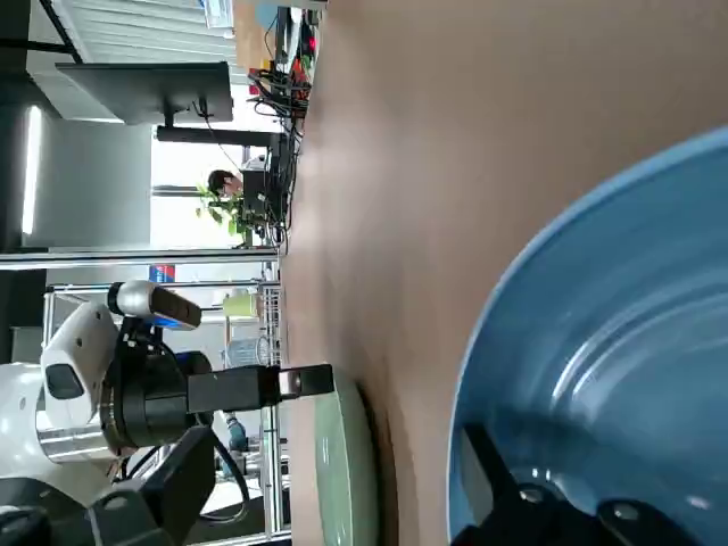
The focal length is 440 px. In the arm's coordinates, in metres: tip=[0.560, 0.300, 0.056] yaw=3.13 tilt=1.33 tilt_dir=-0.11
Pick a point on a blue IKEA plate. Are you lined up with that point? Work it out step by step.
Blue IKEA plate: pixel (614, 340)
Going straight down, the gripper lands at: (495, 414)
Gap right in the picture ~ 0.060 m
Gap up in the picture ~ 0.039 m
Picture right, in the arm's axes = (cos(yaw), sin(yaw)) = (cos(3.13), sin(3.13)) = (-1.000, 0.012)
Picture up, in the arm's axes = (-sin(yaw), cos(yaw)) = (-0.012, -1.000)
Move = gap right * picture right + gap up * picture up = 0.060 * (-1.000, 0.012) + 0.039 * (-0.012, -1.000) = (-0.060, -0.038) m
Goal = tip + move = (0.560, 0.300) + (-0.060, -0.038) = (0.500, 0.262) m
Distance to move = sqrt((-0.060)**2 + (-0.038)**2) = 0.071 m
Lined up (within 0.02 m)? 0.071 >= 0.02, so no
